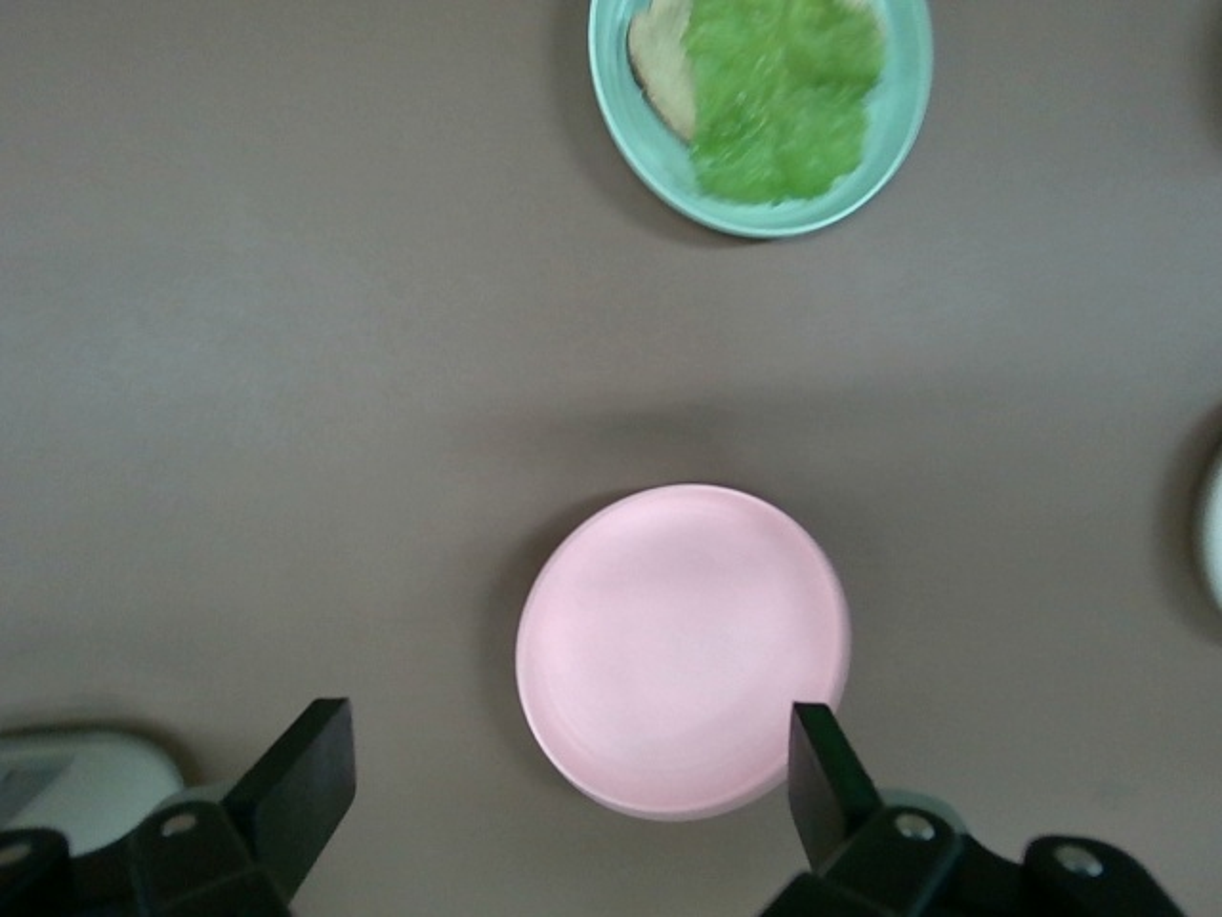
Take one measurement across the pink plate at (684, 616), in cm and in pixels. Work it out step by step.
Real size ≈ 20.2 cm
Opposite edges: (581, 790), (778, 511)
Size in the image = √((778 - 581)² + (790 - 511)²) = 342 px
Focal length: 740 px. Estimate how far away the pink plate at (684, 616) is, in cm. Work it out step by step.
Depth = focal length × real size / size in the image = 740 × 20.2 / 342 = 43.7 cm
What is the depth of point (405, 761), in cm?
43.8
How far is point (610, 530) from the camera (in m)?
0.44
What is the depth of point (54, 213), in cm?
37.2
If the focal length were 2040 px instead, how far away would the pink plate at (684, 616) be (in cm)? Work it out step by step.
Depth = focal length × real size / size in the image = 2040 × 20.2 / 342 = 120.5 cm
